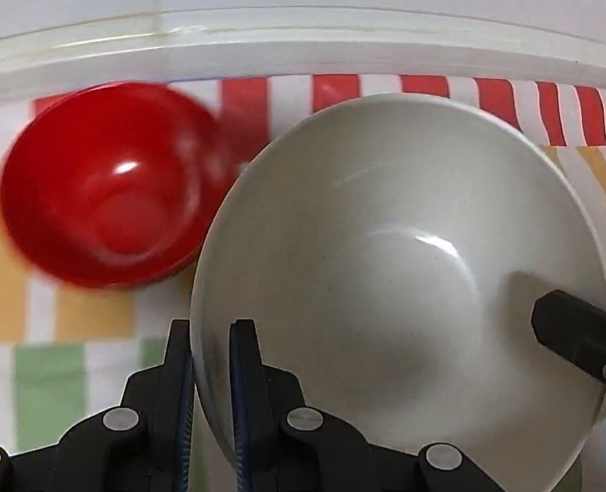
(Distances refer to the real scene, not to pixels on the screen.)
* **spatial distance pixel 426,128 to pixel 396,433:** 10.6 cm.
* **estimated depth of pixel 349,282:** 16.2 cm.
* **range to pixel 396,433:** 15.0 cm.
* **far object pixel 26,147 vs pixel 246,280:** Pixel 26,147.
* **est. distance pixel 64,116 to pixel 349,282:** 16.8 cm.
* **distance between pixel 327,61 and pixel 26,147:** 20.8 cm.
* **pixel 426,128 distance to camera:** 14.7 cm.
